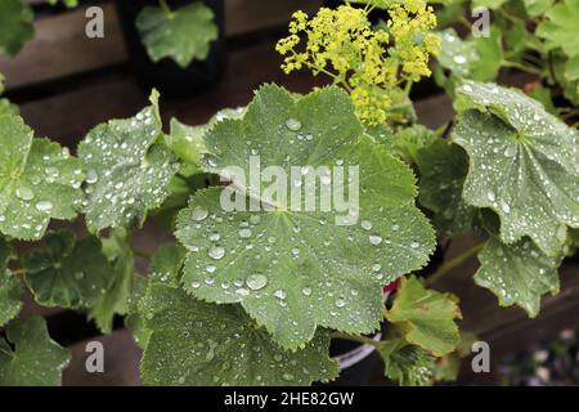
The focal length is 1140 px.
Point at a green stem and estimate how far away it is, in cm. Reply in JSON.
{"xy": [453, 264], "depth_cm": 57.3}
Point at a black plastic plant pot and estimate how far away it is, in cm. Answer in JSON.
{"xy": [355, 362], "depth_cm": 58.1}
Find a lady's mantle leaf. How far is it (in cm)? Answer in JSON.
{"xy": [303, 241], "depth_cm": 45.5}
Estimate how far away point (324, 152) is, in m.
0.468
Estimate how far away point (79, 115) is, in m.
0.720
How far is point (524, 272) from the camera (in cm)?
51.1
